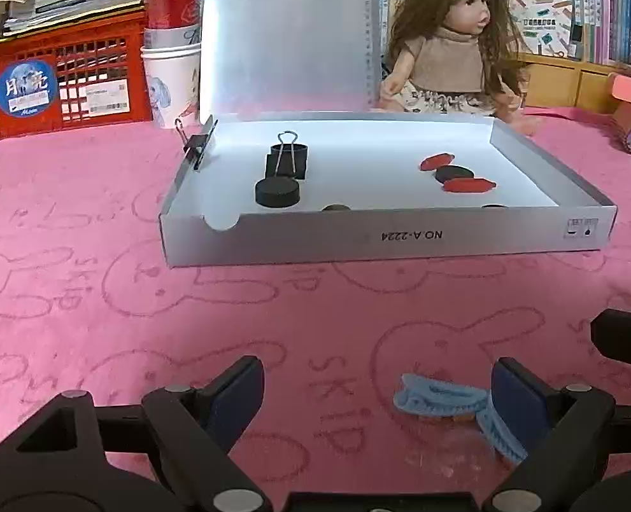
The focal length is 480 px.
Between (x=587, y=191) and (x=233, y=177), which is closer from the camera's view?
(x=587, y=191)

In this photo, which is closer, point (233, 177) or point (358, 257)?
point (358, 257)

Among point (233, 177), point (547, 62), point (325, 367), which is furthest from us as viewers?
point (547, 62)

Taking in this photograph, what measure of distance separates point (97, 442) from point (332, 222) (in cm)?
21.1

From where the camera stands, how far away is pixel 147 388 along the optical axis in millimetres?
201

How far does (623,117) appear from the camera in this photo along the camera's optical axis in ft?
1.769

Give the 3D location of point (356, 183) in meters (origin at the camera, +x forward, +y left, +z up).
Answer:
(0.386, -0.033, 0.060)

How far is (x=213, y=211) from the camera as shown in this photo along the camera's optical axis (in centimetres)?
33.9

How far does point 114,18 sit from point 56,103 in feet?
0.477

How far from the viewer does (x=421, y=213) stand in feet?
0.898

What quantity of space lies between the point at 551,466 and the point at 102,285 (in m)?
0.264

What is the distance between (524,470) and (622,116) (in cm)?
66.7

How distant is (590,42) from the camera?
2.045 feet

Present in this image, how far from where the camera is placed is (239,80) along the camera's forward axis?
53.8 centimetres

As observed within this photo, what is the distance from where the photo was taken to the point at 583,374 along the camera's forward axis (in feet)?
0.662

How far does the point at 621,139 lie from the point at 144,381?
2.204ft

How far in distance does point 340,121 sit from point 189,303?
0.286m

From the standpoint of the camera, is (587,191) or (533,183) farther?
(533,183)

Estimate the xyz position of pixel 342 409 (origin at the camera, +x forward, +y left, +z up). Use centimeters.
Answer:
(19.4, -1.0, -6.5)

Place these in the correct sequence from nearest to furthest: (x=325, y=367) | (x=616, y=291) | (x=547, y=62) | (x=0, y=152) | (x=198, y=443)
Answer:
(x=198, y=443) < (x=325, y=367) < (x=616, y=291) < (x=0, y=152) < (x=547, y=62)

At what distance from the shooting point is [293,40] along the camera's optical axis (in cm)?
54.9

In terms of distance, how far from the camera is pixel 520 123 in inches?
21.28

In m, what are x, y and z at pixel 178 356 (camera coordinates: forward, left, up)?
(0.220, 0.067, -0.048)
